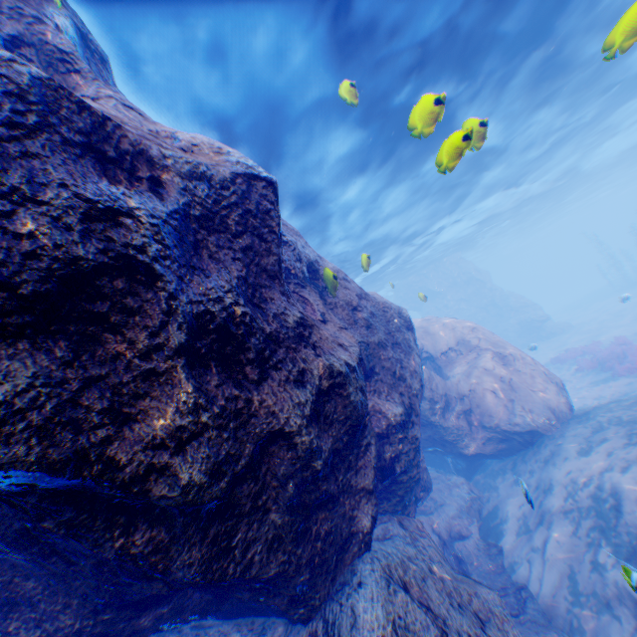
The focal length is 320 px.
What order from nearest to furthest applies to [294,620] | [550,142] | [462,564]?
[294,620] < [462,564] < [550,142]

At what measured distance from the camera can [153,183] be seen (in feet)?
9.40

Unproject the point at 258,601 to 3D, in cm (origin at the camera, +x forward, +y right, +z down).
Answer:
(369, -70, 328)

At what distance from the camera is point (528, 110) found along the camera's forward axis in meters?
14.5

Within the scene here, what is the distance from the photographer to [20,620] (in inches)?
129

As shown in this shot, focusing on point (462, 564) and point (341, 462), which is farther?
point (462, 564)

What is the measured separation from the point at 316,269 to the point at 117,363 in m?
4.63

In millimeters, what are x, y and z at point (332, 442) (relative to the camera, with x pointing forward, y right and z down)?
(3717, 168, 1446)

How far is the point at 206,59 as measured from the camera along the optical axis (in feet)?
21.2

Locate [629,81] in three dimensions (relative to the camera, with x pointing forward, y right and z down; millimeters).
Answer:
(16375, 15991, -12204)

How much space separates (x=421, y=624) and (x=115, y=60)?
9.45 meters

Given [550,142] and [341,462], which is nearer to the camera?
[341,462]

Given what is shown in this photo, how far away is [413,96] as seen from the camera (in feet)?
33.4

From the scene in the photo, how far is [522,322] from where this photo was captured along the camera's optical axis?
31344mm

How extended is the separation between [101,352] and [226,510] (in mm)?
1663

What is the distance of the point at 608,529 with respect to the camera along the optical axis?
5.84m

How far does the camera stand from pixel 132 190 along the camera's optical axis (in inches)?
105

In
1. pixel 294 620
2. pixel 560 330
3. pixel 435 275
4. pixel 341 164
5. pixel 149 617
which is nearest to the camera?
pixel 149 617

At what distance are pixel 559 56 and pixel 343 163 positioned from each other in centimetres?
887

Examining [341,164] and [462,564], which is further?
[341,164]

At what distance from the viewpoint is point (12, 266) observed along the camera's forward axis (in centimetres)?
178

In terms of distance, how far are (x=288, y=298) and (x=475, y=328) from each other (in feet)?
37.5

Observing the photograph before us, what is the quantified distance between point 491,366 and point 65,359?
11.8 metres
